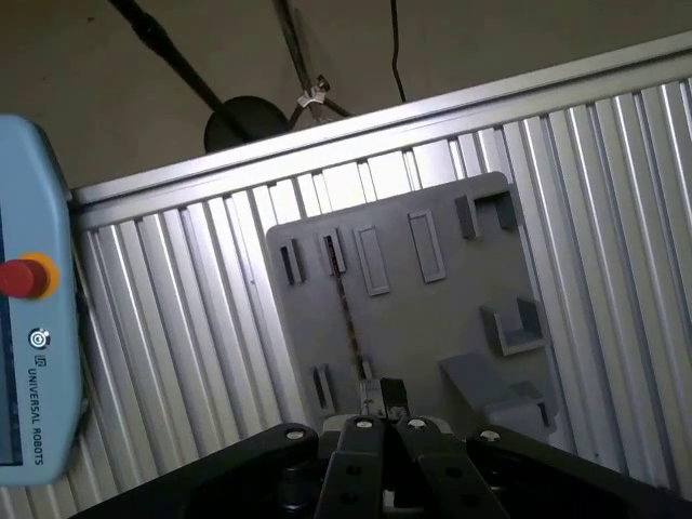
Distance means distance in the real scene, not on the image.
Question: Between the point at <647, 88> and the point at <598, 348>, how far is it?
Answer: Approximately 22 cm.

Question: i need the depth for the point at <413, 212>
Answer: Approximately 35 cm.

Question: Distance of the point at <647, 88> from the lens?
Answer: Approximately 36 cm.

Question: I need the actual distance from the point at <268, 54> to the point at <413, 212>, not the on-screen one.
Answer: Approximately 96 cm.

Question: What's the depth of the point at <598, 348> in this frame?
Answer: Approximately 37 cm.

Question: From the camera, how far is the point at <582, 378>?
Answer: Approximately 37 cm.

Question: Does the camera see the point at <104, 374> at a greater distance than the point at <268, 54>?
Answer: No.

